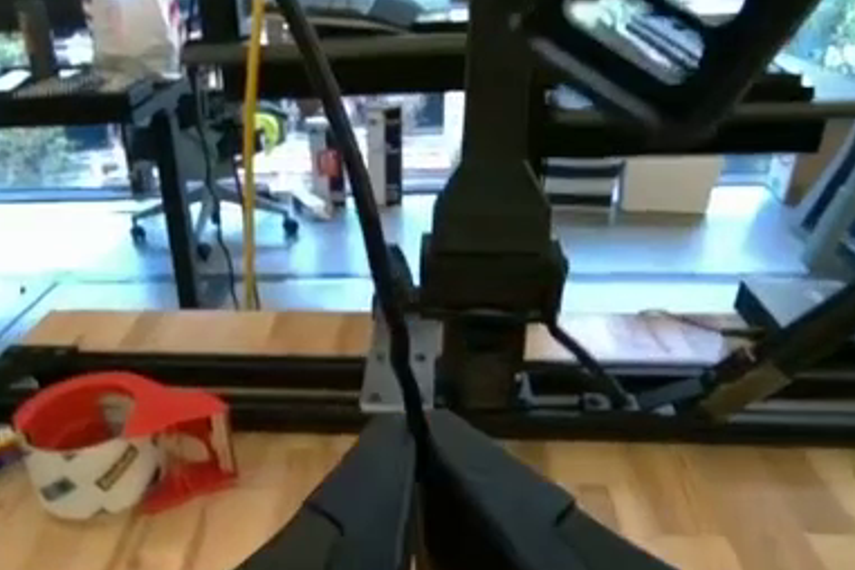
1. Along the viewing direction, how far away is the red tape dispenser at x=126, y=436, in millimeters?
429 mm.
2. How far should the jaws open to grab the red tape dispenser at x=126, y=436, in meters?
0.120 m.
